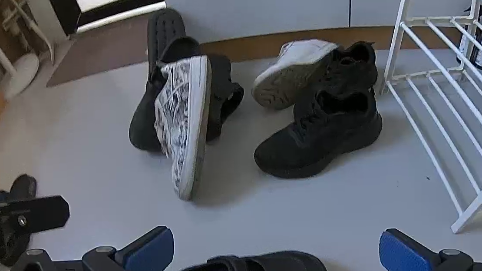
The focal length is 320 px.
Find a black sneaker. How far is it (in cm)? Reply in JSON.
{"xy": [346, 123], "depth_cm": 63.8}
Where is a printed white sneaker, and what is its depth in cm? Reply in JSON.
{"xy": [182, 104], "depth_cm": 61.1}
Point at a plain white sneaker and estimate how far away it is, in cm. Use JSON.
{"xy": [276, 88], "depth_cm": 74.4}
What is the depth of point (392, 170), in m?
0.659
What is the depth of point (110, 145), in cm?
79.7
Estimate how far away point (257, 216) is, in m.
0.625
